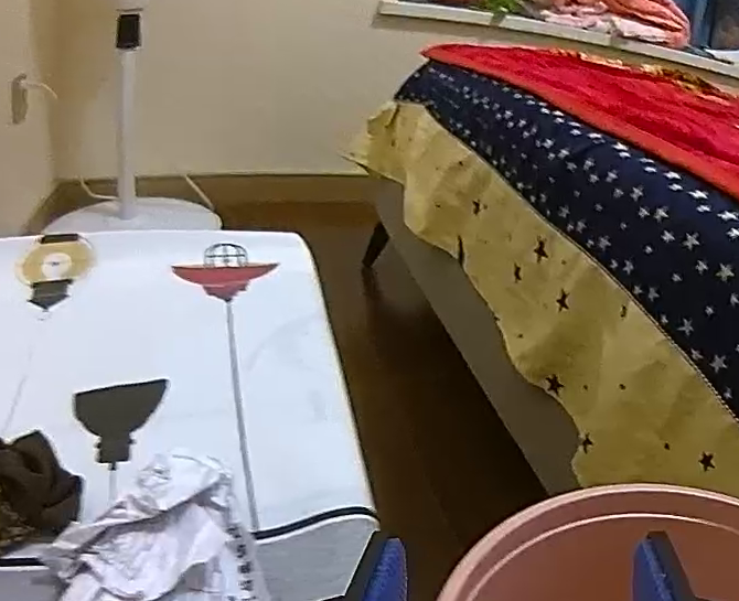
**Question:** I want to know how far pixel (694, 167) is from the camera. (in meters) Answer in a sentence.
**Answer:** Seen from the camera, pixel (694, 167) lies at a depth of 0.452 m.

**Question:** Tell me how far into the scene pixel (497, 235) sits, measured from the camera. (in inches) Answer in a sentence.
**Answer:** Relative to the camera, pixel (497, 235) sits at a depth of 27.6 in.

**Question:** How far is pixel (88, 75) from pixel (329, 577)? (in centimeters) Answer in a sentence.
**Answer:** The Euclidean distance from pixel (88, 75) to pixel (329, 577) measures 143.0 cm.

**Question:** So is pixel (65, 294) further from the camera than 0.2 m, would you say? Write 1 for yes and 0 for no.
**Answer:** 1

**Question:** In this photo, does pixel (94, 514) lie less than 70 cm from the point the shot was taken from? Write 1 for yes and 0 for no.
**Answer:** 1

